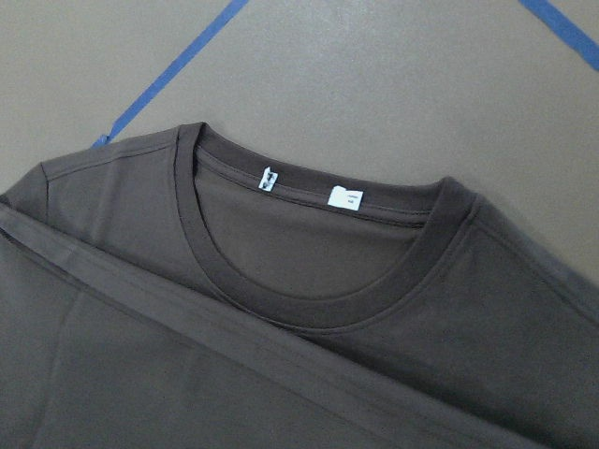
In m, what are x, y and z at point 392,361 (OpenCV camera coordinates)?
(0.053, 0.080, 0.250)

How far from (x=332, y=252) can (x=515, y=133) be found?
0.404 ft

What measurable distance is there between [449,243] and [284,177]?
11.0 centimetres

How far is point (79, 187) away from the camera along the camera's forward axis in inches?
13.40

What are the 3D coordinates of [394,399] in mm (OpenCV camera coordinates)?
(52, 98, 240)

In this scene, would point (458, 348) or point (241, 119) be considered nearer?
point (458, 348)

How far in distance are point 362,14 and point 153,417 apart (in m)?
0.300

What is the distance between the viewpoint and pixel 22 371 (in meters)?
0.338

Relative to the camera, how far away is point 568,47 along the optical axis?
0.767ft

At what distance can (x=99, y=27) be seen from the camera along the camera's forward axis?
1.144 ft

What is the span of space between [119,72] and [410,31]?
0.725 ft

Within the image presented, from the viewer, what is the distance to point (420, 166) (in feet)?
0.836

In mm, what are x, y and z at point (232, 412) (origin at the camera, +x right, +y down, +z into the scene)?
(-43, 121, 274)

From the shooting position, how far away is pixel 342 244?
265 mm

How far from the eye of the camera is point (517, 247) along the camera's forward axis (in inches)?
9.20

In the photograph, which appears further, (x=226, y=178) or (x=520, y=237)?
(x=226, y=178)

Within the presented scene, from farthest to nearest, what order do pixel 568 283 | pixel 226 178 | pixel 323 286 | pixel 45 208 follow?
pixel 45 208, pixel 226 178, pixel 323 286, pixel 568 283

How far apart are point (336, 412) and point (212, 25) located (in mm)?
274

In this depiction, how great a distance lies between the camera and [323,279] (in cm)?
26.8

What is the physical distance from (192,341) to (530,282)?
21.0 cm

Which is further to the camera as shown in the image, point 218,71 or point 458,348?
point 218,71

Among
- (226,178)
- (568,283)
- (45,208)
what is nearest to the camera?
(568,283)

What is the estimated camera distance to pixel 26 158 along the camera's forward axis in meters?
0.364
